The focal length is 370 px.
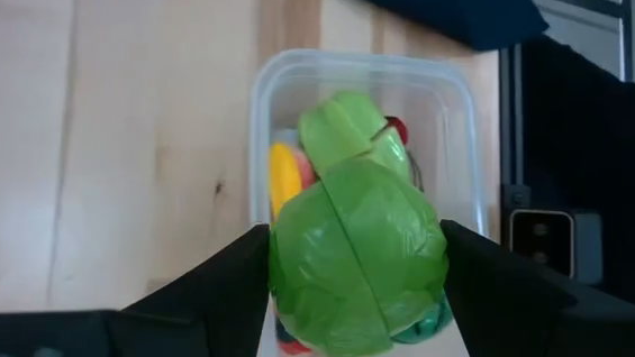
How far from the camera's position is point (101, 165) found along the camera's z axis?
0.18 meters

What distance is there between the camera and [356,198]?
0.10m

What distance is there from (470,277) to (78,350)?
0.08m

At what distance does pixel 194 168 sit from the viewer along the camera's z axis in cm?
19.7

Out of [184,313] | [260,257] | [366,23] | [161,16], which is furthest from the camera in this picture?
[366,23]

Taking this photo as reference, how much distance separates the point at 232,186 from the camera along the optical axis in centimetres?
20.3

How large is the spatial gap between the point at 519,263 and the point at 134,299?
179 millimetres

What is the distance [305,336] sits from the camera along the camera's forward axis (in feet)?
0.31

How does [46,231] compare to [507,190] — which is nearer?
[46,231]

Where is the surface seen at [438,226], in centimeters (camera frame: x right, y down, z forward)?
(3.3, 1.3, 10.0)

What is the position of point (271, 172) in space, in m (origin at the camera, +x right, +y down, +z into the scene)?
(-0.022, -0.003, 0.172)

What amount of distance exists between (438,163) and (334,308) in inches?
6.76

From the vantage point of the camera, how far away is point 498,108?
10.41 inches

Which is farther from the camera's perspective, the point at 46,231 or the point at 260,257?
the point at 46,231

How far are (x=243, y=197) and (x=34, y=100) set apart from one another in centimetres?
11.1

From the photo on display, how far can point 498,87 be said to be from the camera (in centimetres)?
26.5

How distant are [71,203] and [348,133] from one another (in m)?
0.14

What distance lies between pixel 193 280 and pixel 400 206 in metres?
0.05

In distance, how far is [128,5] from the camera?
19.0 cm

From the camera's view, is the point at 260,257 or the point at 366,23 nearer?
the point at 260,257

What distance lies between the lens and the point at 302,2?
0.22 m

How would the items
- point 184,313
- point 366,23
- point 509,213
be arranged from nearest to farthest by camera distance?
point 184,313 → point 366,23 → point 509,213

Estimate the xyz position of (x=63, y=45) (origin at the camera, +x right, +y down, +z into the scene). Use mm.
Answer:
(-126, -66, 179)
